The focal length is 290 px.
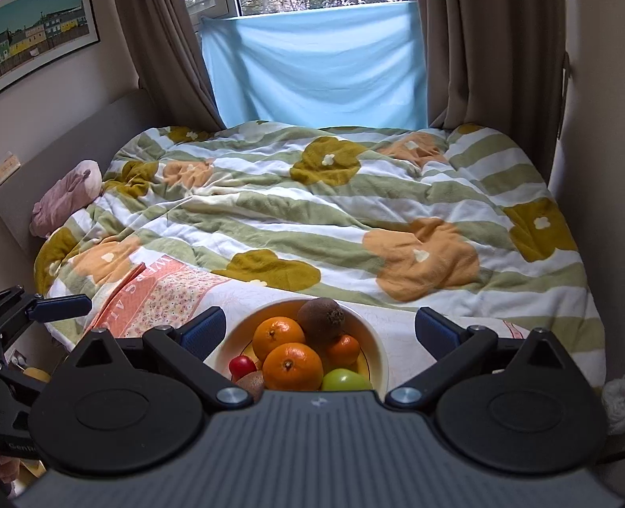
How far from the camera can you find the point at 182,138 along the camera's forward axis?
137.9cm

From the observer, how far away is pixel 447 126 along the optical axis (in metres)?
1.053

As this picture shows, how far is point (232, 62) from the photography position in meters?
1.344

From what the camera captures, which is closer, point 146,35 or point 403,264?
point 403,264

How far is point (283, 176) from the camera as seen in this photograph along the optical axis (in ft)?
3.261

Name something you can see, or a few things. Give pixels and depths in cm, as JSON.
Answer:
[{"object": "cream bowl", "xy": [379, 353], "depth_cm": 30.5}, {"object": "red tomato", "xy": [242, 365], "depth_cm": 32.3}, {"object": "green-striped flowered duvet", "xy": [333, 217], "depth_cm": 81.3}, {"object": "blue sheet", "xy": [318, 70], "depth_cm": 127.3}, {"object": "pink soft toy", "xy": [67, 193], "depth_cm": 89.2}, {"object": "small tangerine", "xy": [345, 349], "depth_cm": 31.6}]

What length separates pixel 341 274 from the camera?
0.669 metres

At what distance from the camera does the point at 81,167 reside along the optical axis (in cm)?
92.1

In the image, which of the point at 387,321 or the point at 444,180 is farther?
the point at 444,180

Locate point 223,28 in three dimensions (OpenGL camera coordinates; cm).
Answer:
(-49.0, 119.9, -119.6)

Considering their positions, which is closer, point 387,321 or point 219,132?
point 387,321

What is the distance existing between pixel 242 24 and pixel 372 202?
123.1cm

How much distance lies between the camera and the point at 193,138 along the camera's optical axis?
143.6cm

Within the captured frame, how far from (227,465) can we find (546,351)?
0.091 m

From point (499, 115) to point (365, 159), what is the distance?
615 millimetres

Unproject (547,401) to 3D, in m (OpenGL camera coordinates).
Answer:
(0.052, -0.034, -0.044)

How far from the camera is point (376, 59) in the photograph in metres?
1.155

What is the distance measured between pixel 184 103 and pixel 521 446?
179.9 cm
